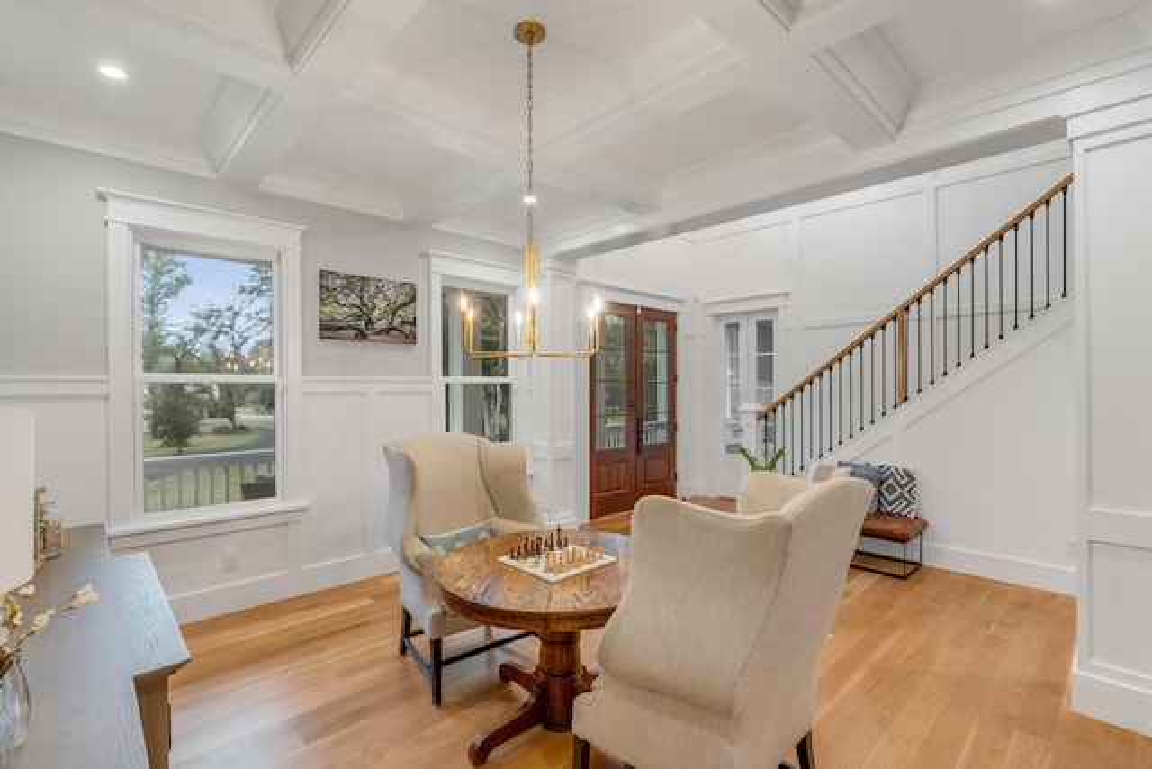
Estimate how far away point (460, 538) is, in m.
2.787
